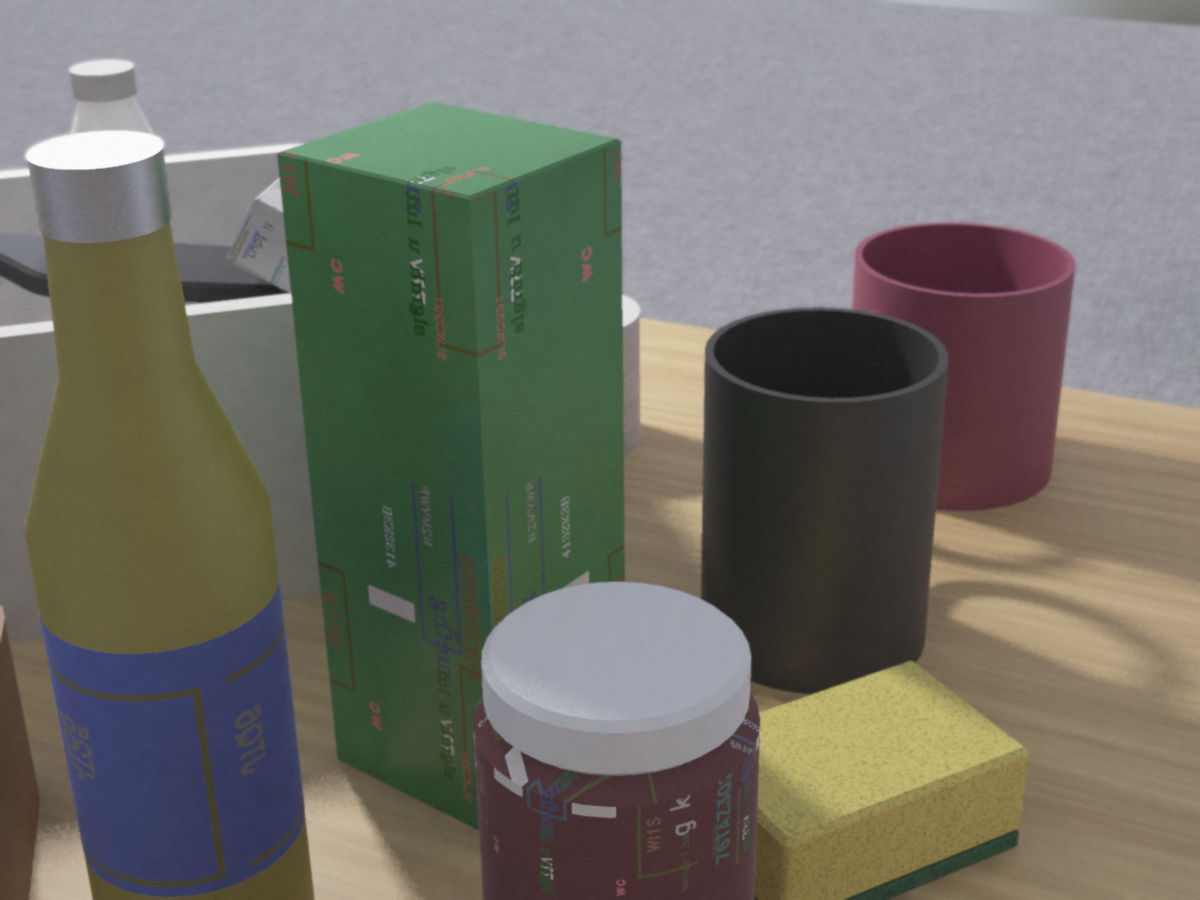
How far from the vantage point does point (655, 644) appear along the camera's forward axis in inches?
15.90

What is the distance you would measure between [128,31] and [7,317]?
13.933ft

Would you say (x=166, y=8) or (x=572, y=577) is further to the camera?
(x=166, y=8)

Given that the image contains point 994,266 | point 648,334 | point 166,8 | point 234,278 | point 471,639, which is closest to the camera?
point 471,639

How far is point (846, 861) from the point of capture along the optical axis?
48.3 cm

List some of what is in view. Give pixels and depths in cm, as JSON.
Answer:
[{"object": "mug", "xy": [981, 345], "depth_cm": 68.0}, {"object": "bottle", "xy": [155, 561], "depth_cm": 40.4}]

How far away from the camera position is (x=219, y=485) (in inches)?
16.23

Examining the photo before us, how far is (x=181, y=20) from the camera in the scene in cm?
485.8

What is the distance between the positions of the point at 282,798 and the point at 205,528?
88 mm

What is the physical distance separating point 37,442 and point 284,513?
3.64 inches

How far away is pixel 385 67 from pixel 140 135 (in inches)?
159.70

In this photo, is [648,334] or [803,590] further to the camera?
[648,334]

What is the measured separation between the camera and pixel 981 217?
126.85 inches

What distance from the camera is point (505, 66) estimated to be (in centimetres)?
432.4

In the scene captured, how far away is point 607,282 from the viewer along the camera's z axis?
19.38 inches

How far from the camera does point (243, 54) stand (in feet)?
14.692

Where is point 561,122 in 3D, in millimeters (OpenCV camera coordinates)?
(-87, -736, 3851)

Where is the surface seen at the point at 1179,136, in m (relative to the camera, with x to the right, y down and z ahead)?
(1.246, -0.674, 3.685)
